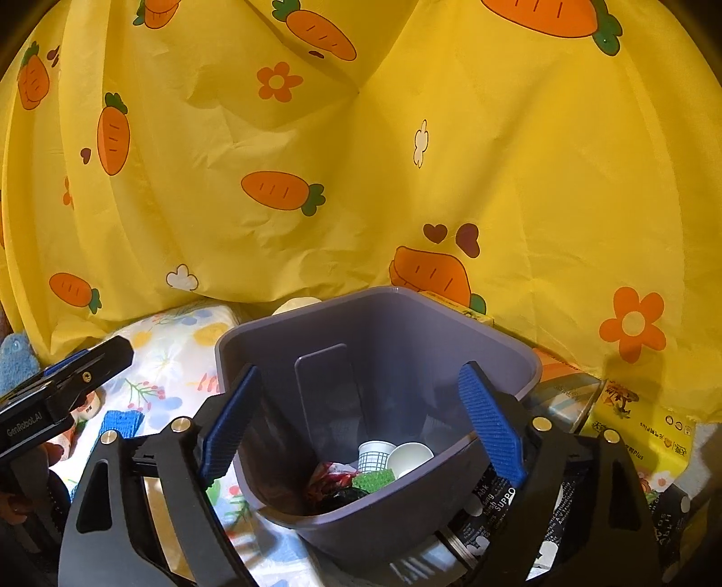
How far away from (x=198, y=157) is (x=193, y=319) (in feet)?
1.036

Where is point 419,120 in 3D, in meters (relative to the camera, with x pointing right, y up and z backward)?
(0.088, 0.252, -0.337)

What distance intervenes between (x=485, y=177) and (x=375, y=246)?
0.300 metres

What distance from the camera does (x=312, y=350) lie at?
329 millimetres

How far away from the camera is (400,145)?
397 mm

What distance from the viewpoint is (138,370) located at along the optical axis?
34.1cm

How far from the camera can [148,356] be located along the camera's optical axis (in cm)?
36.5

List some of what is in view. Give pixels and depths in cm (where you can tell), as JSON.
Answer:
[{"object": "black bag", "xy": [343, 494]}, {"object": "blue plush toy", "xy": [13, 361]}, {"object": "green scrap", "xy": [374, 481]}, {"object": "grey-purple bin", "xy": [496, 342], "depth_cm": 22.7}, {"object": "red bag", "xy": [329, 474], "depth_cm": 34.4}]

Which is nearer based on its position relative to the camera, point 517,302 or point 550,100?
point 550,100

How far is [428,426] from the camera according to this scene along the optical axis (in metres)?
0.339

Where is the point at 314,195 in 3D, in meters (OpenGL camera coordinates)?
(-0.088, 0.200, -0.527)

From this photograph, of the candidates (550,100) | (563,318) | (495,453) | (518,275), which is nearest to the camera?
(495,453)

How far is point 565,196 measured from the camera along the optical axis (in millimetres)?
212

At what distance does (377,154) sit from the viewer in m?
0.461

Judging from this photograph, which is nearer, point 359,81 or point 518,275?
point 518,275

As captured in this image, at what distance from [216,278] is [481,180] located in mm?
476

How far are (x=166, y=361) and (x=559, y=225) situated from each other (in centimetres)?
55.8

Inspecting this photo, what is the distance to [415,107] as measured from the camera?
1.096 feet
